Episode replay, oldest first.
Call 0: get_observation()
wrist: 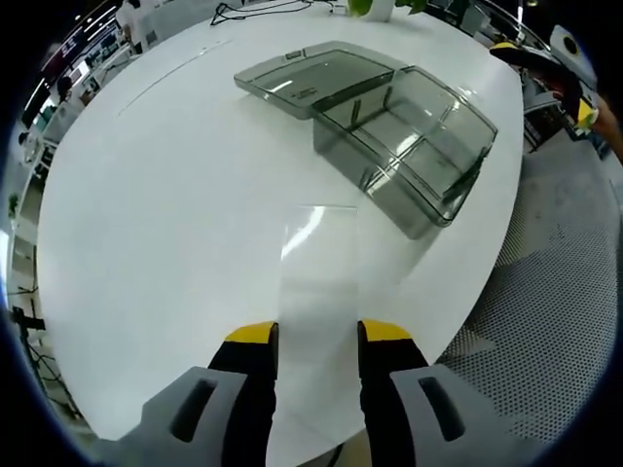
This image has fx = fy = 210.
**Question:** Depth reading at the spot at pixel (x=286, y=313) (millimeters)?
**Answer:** about 124 mm

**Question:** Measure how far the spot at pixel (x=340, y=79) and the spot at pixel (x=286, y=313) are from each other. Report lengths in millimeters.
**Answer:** about 213 mm

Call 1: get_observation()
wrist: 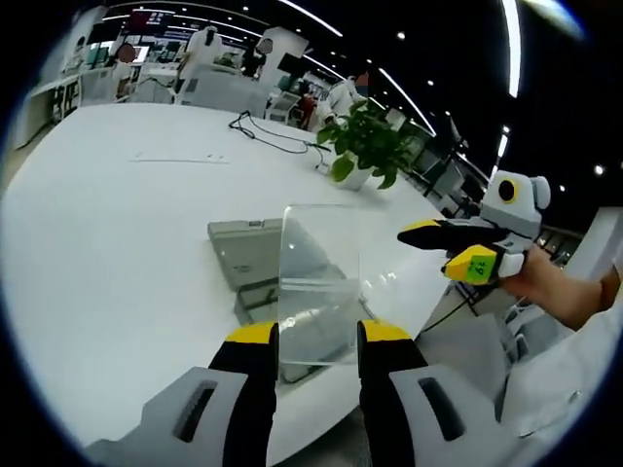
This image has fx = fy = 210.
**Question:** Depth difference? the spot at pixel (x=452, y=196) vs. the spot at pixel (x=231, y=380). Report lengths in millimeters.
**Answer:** about 4225 mm

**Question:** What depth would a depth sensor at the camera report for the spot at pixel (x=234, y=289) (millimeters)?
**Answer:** about 215 mm

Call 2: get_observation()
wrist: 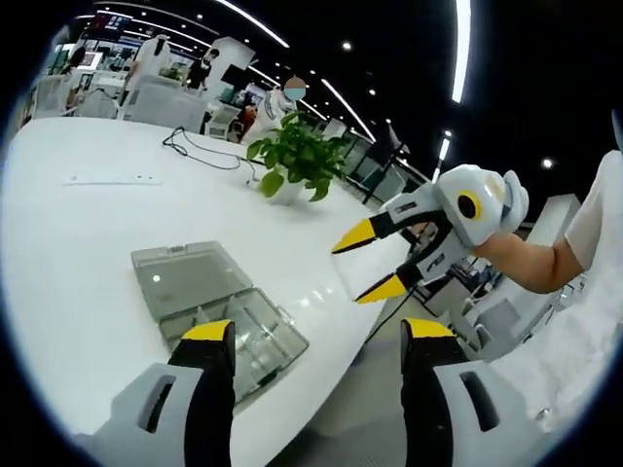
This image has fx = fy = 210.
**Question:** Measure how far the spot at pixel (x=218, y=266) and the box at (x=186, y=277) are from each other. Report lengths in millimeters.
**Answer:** about 63 mm

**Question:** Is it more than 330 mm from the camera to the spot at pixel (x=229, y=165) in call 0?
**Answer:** no

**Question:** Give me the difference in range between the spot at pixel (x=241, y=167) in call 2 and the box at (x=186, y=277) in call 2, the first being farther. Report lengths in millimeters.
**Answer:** about 577 mm

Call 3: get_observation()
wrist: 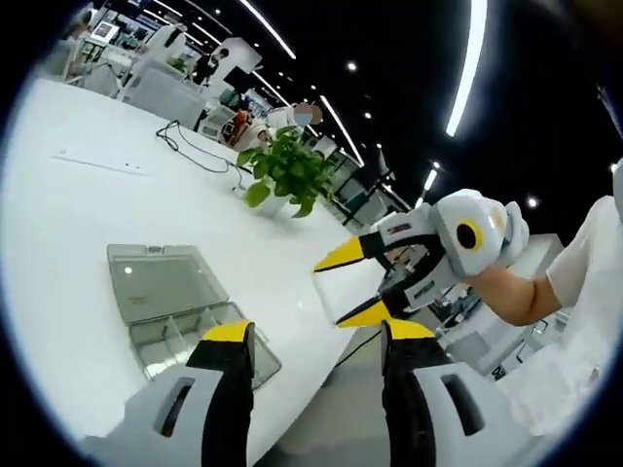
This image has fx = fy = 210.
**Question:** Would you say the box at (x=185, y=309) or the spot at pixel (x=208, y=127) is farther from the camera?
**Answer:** the spot at pixel (x=208, y=127)

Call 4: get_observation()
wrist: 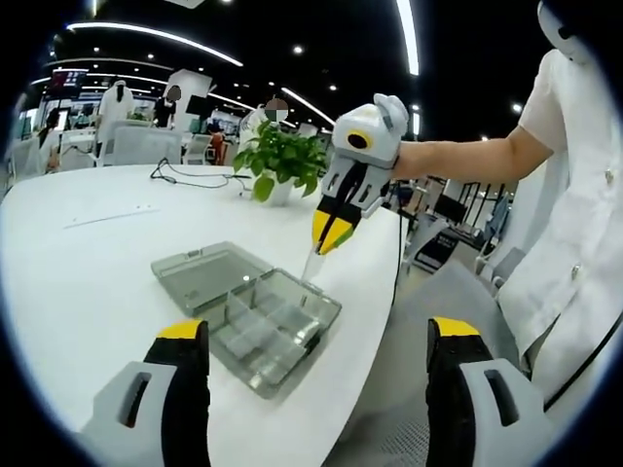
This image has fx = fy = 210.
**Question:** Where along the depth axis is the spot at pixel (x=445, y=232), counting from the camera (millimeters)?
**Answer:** about 2527 mm

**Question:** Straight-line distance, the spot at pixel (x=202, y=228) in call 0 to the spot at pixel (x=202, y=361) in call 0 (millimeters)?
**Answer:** about 101 mm

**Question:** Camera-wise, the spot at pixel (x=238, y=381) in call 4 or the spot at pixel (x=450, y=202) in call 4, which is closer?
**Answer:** the spot at pixel (x=238, y=381) in call 4

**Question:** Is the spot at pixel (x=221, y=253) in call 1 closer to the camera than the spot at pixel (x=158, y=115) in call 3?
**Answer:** yes

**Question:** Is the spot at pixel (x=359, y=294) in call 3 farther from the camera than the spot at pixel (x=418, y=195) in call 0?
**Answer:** yes

